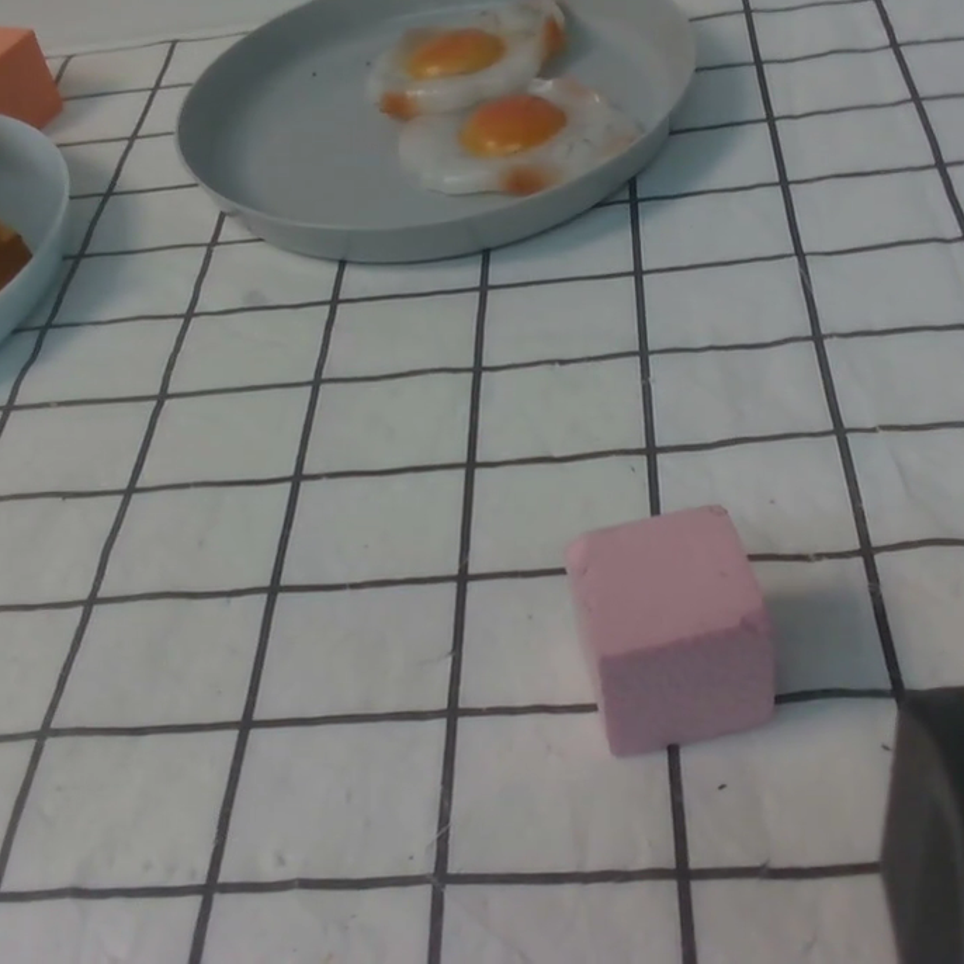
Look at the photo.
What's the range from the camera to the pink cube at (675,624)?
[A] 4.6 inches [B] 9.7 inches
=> B
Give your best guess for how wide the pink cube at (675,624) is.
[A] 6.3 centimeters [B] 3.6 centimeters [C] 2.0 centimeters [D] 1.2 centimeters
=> B
